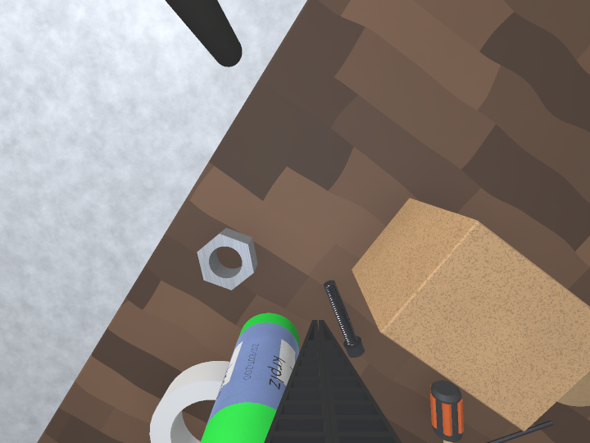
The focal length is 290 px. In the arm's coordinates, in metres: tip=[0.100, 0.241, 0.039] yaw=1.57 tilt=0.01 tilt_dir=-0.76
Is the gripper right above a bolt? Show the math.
Bolt: at (344, 321)
Spot straight below the gripper: (313, 286)
Gap right in the picture ~ 0.024 m
Gap up in the picture ~ -0.025 m
Picture right, in the arm's axes = (cos(yaw), sin(yaw)) = (cos(1.57), sin(1.57)) = (0.001, 1.000)
Picture up, in the arm's axes = (-sin(yaw), cos(yaw)) = (-1.000, 0.001)
Move = gap right * picture right + gap up * picture up = 0.024 * (0.001, 1.000) + (-0.025) * (-1.000, 0.001) = (0.025, 0.024) m
Target = tip + move = (0.100, 0.241) + (0.025, 0.024) = (0.125, 0.265) m
Length of the move = sqrt(0.025**2 + 0.024**2) = 0.035 m
Lined up (within 0.02 m)? 0.035 >= 0.02, so no
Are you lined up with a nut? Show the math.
Nut: at (221, 271)
Spot straight below the gripper: (313, 286)
Gap right in the picture ~ -0.072 m
Gap up in the picture ~ 0.018 m
Picture right, in the arm's axes = (cos(yaw), sin(yaw)) = (cos(1.57), sin(1.57)) = (0.001, 1.000)
Picture up, in the arm's axes = (-sin(yaw), cos(yaw)) = (-1.000, 0.001)
Move = gap right * picture right + gap up * picture up = -0.072 * (0.001, 1.000) + 0.018 * (-1.000, 0.001) = (-0.018, -0.072) m
Target = tip + move = (0.100, 0.241) + (-0.018, -0.072) = (0.082, 0.169) m
Length of the move = sqrt((-0.018)**2 + (-0.072)**2) = 0.074 m
Lined up (within 0.02 m)? 0.074 >= 0.02, so no
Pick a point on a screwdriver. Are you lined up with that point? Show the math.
Screwdriver: at (447, 411)
Spot straight below the gripper: (313, 286)
Gap right in the picture ~ 0.105 m
Gap up in the picture ~ -0.095 m
Picture right, in the arm's axes = (cos(yaw), sin(yaw)) = (cos(1.57), sin(1.57)) = (0.001, 1.000)
Picture up, in the arm's axes = (-sin(yaw), cos(yaw)) = (-1.000, 0.001)
Move = gap right * picture right + gap up * picture up = 0.105 * (0.001, 1.000) + (-0.095) * (-1.000, 0.001) = (0.095, 0.105) m
Target = tip + move = (0.100, 0.241) + (0.095, 0.105) = (0.195, 0.346) m
Length of the move = sqrt(0.095**2 + 0.105**2) = 0.142 m
Lined up (within 0.02 m)? 0.142 >= 0.02, so no
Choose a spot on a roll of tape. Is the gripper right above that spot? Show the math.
Roll of tape: at (182, 395)
Spot straight below the gripper: (313, 286)
Gap right in the picture ~ -0.107 m
Gap up in the picture ~ -0.082 m
Picture right, in the arm's axes = (cos(yaw), sin(yaw)) = (cos(1.57), sin(1.57)) = (0.001, 1.000)
Picture up, in the arm's axes = (-sin(yaw), cos(yaw)) = (-1.000, 0.001)
Move = gap right * picture right + gap up * picture up = -0.107 * (0.001, 1.000) + (-0.082) * (-1.000, 0.001) = (0.082, -0.107) m
Target = tip + move = (0.100, 0.241) + (0.082, -0.107) = (0.182, 0.134) m
Length of the move = sqrt(0.082**2 + (-0.107)**2) = 0.135 m
Lined up (within 0.02 m)? 0.135 >= 0.02, so no
